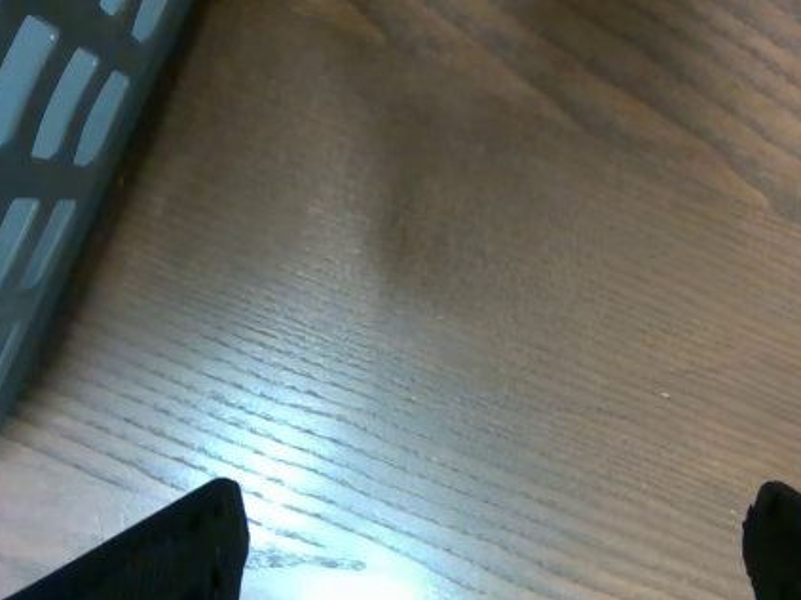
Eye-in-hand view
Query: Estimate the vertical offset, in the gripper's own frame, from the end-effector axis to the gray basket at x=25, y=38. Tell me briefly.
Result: Move the gripper 6.5 cm up.
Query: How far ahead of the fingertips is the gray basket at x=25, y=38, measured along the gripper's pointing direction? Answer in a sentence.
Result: The along-axis distance from the fingertips to the gray basket at x=25, y=38 works out to 5.2 cm.
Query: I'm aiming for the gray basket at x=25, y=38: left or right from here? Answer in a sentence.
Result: To bring the tool in line with the gray basket at x=25, y=38, nudge it left.
